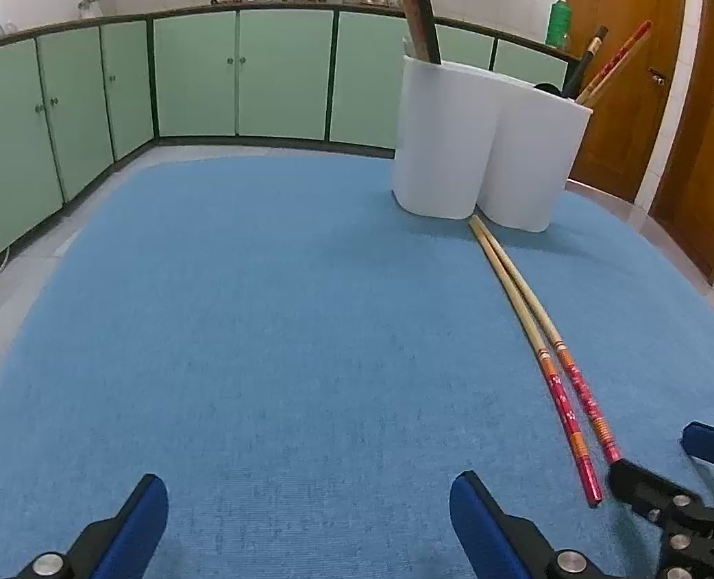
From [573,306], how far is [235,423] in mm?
232

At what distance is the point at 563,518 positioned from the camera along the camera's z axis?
5.39 inches

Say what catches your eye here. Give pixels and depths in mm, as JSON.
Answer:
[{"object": "holders", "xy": [486, 150], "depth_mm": 306}]

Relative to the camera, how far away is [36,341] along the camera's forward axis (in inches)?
6.81

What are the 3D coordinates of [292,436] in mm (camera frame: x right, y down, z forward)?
(-25, 57, 155)

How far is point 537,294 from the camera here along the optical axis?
0.874 feet

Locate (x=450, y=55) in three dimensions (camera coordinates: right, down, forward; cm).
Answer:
(46.3, -112.6, 174.1)

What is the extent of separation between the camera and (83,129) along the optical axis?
53.94 inches

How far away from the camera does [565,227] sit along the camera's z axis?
1.252 feet

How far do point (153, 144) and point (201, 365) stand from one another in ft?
7.68

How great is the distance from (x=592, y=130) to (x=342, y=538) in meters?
2.95

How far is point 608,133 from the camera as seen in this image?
7.577ft

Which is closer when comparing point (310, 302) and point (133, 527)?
point (133, 527)

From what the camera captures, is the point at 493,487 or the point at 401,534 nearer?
the point at 401,534

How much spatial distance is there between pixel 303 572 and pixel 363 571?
0.02 metres

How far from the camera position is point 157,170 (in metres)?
0.37

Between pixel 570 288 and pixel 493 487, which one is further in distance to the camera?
pixel 570 288

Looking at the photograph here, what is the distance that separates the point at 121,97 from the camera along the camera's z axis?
1624 millimetres
